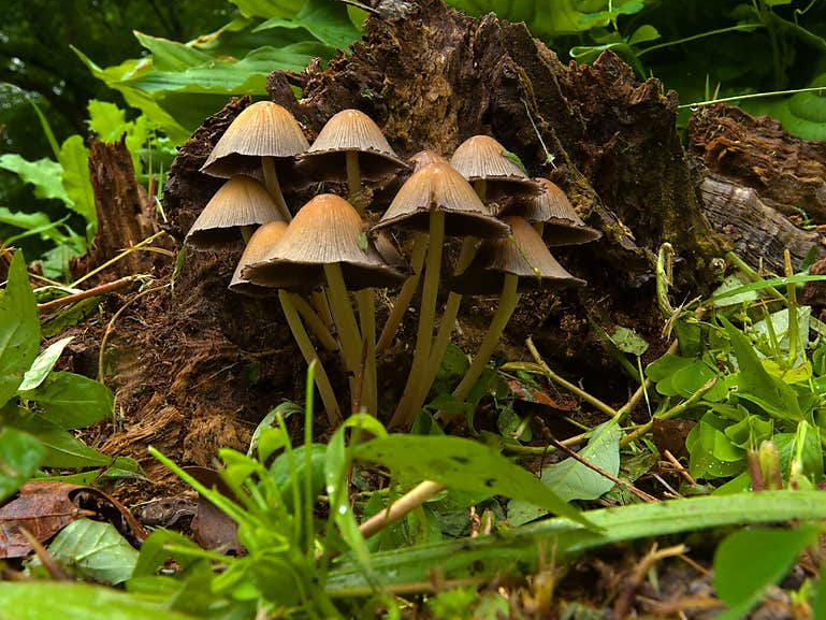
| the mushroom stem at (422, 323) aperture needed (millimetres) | 4 |
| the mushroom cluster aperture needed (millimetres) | 109 |
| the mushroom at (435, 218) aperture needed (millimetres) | 36 |
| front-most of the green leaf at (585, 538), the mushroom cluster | green leaf |
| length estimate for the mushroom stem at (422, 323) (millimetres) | 64 |
